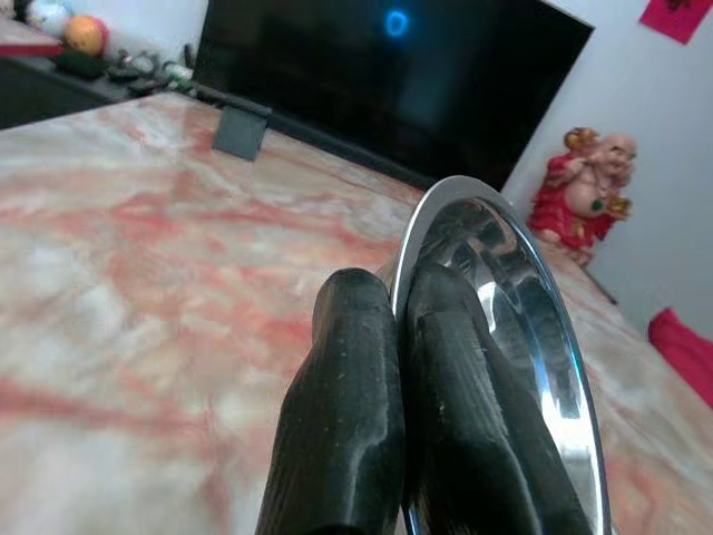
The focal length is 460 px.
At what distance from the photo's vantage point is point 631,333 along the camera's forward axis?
2.297 ft

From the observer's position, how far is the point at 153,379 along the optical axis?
26.8 centimetres

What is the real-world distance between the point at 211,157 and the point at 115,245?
291 mm

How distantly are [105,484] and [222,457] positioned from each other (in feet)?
0.184

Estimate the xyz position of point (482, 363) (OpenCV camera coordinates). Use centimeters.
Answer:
(1.7, 1.4, 6.5)

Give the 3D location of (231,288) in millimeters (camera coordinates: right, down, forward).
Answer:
(-111, 17, 380)

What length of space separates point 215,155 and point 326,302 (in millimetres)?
619

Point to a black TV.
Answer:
(391,78)

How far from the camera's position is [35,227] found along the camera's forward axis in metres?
0.346

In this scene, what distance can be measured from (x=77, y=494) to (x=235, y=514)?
2.79 inches

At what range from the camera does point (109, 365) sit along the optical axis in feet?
0.869

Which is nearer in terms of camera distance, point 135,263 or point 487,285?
point 487,285

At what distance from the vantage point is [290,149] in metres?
0.812

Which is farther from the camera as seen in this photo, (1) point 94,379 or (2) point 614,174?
(2) point 614,174

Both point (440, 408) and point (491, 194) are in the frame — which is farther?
point (491, 194)

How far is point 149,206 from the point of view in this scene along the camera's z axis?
1.457ft

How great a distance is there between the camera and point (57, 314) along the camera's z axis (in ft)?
0.925

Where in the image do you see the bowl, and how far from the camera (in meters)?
[506,323], 0.197 meters

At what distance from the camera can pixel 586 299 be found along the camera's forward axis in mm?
756
